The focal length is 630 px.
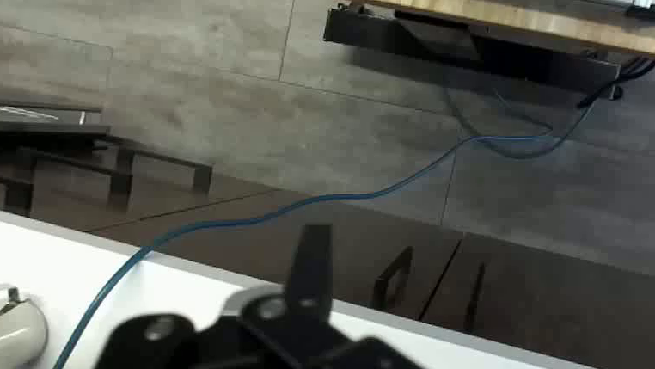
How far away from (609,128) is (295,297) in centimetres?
137.1

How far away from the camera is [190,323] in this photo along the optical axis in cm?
11.7

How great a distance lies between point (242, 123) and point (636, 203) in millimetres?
937

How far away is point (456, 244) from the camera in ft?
3.852

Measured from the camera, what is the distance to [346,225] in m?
1.165

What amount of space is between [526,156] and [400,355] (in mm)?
1363

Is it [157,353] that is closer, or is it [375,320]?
[157,353]

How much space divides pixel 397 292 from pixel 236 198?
1.858 ft

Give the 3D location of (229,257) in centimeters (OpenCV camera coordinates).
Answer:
(-11.5, 8.6, 75.6)

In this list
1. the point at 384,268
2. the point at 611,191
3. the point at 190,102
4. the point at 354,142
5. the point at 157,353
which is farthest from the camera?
the point at 190,102

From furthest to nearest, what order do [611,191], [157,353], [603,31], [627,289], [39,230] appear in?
1. [611,191]
2. [627,289]
3. [39,230]
4. [603,31]
5. [157,353]

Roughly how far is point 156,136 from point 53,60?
1.190 ft

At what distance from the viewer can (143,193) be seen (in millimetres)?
1129

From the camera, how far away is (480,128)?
1410 millimetres

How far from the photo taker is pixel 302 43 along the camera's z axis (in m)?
1.525

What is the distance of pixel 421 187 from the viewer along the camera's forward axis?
1.452 m

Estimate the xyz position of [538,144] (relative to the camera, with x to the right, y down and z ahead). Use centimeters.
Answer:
(47.2, -9.0, 137.5)

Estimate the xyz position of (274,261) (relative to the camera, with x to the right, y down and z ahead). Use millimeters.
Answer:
(-63, 94, 778)

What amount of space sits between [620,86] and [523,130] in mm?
225

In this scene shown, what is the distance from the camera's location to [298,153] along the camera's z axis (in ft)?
5.058

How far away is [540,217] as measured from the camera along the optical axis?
1.375 m

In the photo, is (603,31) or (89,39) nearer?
(603,31)

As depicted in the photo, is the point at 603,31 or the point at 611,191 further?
the point at 611,191
